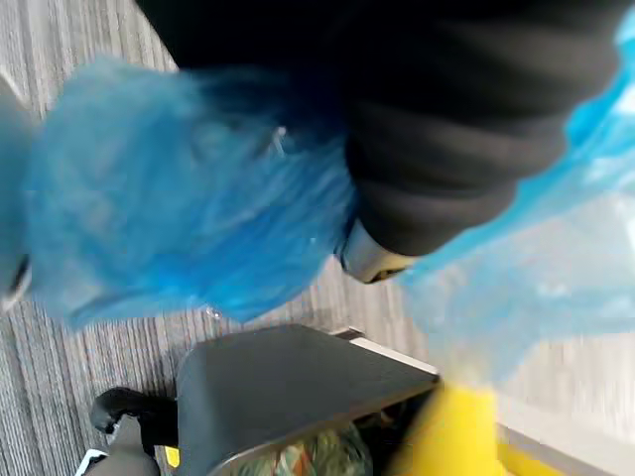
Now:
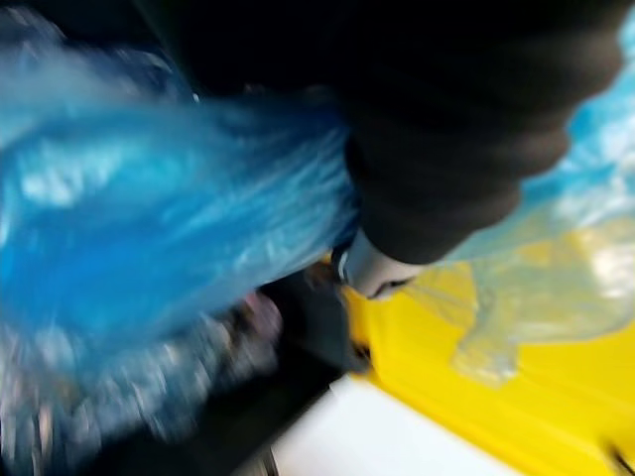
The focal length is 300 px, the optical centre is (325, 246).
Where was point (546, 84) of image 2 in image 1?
on the gripper
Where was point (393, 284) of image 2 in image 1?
on the gripper
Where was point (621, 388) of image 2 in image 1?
out of view
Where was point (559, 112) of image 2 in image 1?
on the gripper
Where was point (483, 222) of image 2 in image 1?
on the gripper
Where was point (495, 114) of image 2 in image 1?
on the gripper
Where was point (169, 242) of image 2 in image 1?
out of view
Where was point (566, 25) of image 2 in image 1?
on the gripper
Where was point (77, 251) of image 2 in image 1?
out of view
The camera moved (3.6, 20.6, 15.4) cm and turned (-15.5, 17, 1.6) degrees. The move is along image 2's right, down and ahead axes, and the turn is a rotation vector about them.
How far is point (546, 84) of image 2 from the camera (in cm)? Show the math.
In image 1: it moves with the camera, so can't triangulate
Depth ≈ 6.8 cm
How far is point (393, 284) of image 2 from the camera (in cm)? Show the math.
In image 1: it moves with the camera, so can't triangulate
Depth ≈ 14.9 cm
